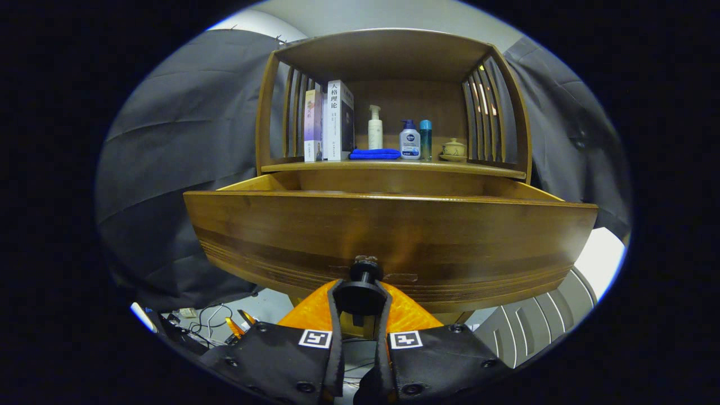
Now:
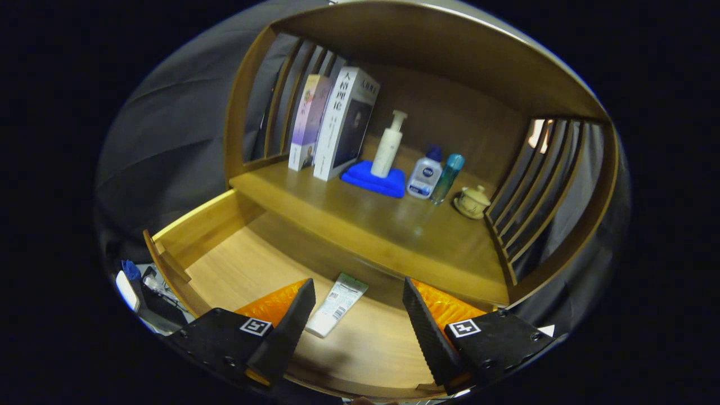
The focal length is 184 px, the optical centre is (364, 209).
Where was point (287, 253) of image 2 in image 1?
hidden
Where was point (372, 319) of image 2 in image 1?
hidden
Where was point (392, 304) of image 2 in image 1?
hidden
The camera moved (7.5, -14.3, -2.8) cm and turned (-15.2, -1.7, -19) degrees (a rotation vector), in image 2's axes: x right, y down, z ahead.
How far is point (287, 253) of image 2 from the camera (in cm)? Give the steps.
Match in image 1: hidden, so can't triangulate
Estimated depth ≈ 30.5 cm
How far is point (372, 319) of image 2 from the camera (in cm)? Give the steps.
Match in image 1: hidden, so can't triangulate
Estimated depth ≈ 24.4 cm
